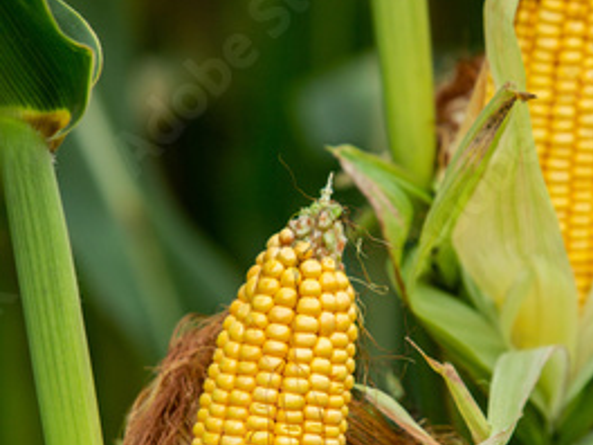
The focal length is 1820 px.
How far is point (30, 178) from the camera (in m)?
0.50
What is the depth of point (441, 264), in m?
0.62
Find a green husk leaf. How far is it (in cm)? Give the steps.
Position in the image: (463, 178)
Edges: (409, 284), (508, 88)
Apparent span = sqrt((508 - 409)^2 + (284 - 88)^2) = 220 px
True span: about 7.0 cm
Distance = focal length * true span / apparent span = 1820 * 7.0 / 220 = 57.9 cm
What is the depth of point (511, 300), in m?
0.63
